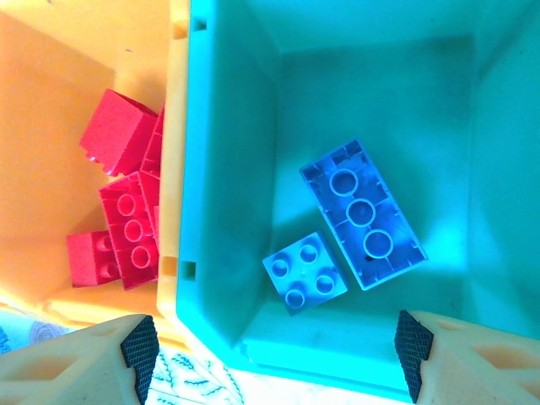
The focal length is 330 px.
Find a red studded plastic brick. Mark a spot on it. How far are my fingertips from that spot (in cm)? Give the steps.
Where the fingertips would meet: at (276, 327), depth ≈ 9.3 cm
Red studded plastic brick: at (115, 139), depth ≈ 18.8 cm
Ahead = object depth - fingertip depth = 18.8 - 9.3 = 9.5 cm
Right of the fingertips ≈ -9.1 cm
Down from the fingertips ≈ -7.1 cm
Distance = √(ahead² + right² + down²) = √(9.5² + (-9.1)² + (-7.1)²) = 14.9 cm
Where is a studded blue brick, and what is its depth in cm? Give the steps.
Position in the image: (375, 238)
Opposite edges: (330, 153), (396, 275)
Size in pixels = √((396 - 330)² + (275 - 153)²) = 139 px
True size ≈ 6.3 cm
Depth = focal length × true size / size in pixels = 330 × 6.3 / 139 = 15.0 cm
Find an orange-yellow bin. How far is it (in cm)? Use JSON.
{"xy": [68, 50], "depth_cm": 19.2}
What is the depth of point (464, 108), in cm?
15.8
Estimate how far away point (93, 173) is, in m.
0.215
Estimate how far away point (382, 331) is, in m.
0.155
